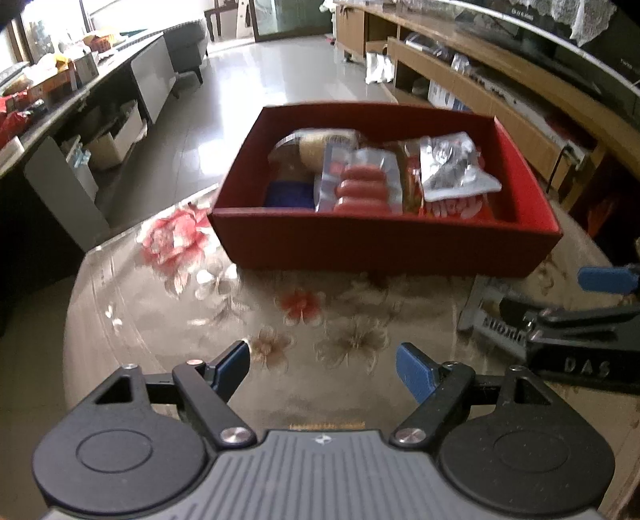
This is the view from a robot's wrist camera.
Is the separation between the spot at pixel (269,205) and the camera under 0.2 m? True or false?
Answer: false
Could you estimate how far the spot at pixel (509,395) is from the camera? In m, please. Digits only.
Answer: 0.073
